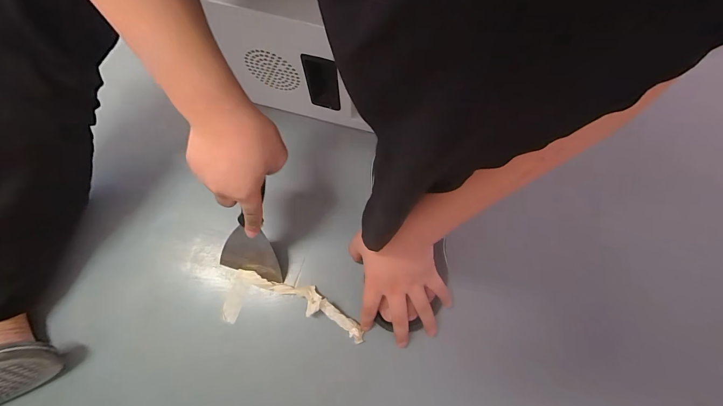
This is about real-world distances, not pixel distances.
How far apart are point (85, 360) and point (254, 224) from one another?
12.16 inches

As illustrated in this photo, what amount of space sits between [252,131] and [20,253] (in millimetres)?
351

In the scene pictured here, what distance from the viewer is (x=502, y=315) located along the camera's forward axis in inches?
27.62

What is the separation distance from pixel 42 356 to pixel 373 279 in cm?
39.8

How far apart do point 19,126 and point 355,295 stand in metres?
0.424

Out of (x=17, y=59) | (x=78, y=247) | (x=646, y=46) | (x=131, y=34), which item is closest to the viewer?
(x=646, y=46)

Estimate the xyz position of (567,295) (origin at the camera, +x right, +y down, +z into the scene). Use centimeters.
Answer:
(34.9, 15.8, 53.7)

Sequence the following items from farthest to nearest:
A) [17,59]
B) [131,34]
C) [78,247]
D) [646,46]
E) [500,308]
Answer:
[500,308]
[78,247]
[17,59]
[131,34]
[646,46]

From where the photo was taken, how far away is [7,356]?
355mm

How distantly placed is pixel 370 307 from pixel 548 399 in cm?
64.9

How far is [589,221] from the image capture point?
0.500 meters

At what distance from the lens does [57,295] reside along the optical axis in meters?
0.436

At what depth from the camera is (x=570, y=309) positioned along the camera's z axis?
54.9cm

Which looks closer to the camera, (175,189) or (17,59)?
(17,59)

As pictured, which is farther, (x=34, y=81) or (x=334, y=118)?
(x=334, y=118)

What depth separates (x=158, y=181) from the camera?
46.6 cm

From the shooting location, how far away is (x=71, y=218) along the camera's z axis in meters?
0.415

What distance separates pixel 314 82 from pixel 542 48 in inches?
13.21

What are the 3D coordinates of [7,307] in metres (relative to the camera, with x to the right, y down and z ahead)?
(-0.442, 0.130, 0.395)

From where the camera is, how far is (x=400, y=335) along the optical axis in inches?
15.97

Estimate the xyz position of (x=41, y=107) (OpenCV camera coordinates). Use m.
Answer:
(-0.340, -0.102, 0.336)

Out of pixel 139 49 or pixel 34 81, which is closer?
pixel 139 49

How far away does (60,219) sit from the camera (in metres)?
0.405
